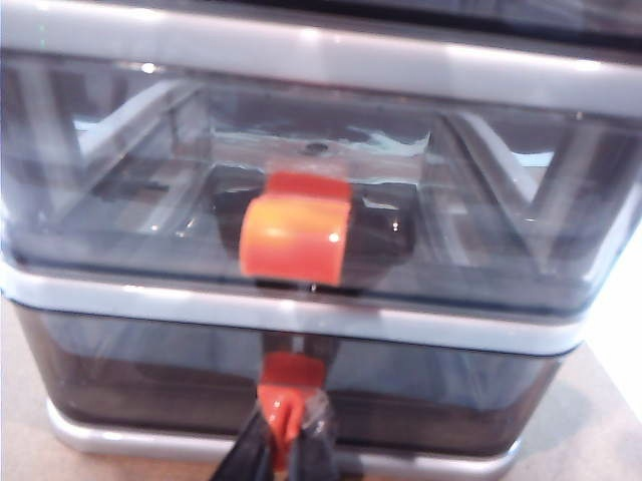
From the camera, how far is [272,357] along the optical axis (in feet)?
0.391

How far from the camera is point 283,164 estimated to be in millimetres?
94

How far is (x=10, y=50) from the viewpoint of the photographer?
0.269 ft

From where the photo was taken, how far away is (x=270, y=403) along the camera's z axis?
90mm
